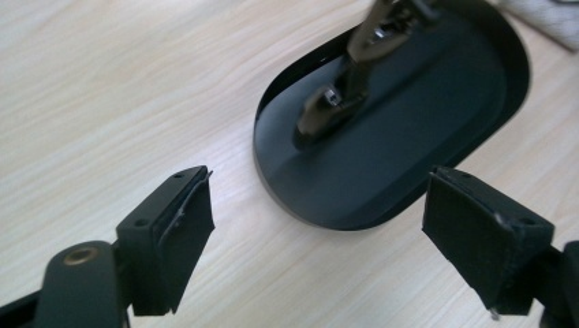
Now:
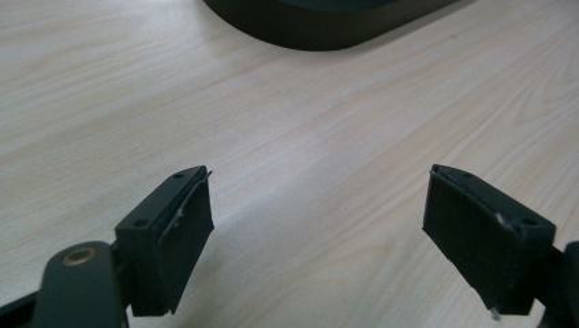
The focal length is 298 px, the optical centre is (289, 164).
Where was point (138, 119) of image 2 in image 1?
[239, 310]
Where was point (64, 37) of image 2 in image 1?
hidden
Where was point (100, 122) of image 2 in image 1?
[218, 315]
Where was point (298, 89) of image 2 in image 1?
[338, 267]
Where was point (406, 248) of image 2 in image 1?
out of view
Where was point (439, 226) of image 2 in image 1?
on the gripper
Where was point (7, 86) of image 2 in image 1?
hidden
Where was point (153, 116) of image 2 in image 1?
[247, 306]
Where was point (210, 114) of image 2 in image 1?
[282, 298]
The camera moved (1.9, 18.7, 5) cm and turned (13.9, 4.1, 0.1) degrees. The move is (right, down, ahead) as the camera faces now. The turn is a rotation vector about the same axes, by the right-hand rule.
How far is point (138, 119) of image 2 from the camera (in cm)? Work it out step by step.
Same point in image 1: (239, 310)
Lens distortion: small
With the camera's turn undone = (239, 310) rotated by (-13.9, -4.1, -0.1) degrees = (206, 418)
Disparity in y = 418 − 119 = 299 px
Pixels from centre = 418 − 164 = 254 px
Depth = (focal length × move down − pixels from centre × move ahead) ÷ disparity = (298 × 18.7 − 254 × 5) ÷ 299 = (5572.6 − 1270) ÷ 299 = 4302.6 ÷ 299 = 14.4 cm
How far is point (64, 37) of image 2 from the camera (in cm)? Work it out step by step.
Same point in image 1: hidden, so can't triangulate
Depth ≈ 15.3 cm
